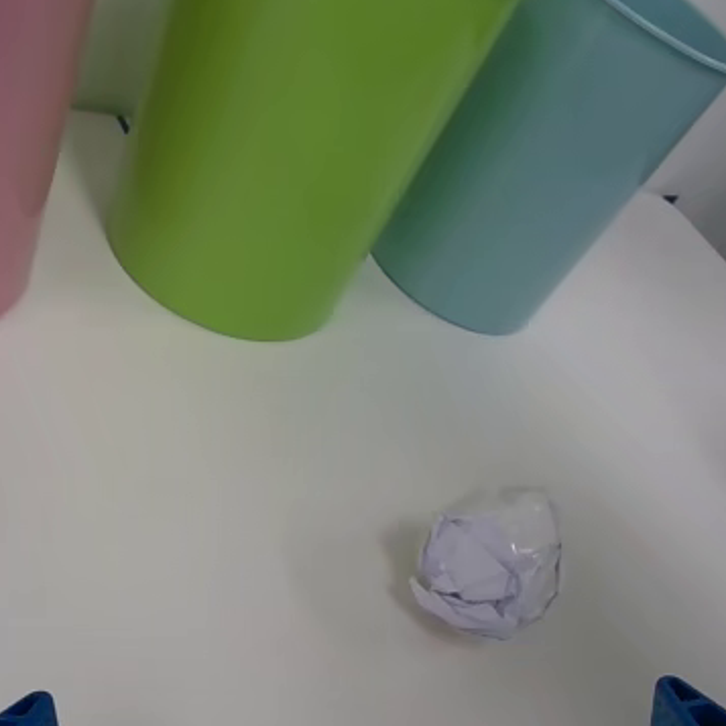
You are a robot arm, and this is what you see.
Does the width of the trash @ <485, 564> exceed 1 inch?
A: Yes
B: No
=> A
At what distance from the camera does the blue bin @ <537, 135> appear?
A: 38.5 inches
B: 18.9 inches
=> B
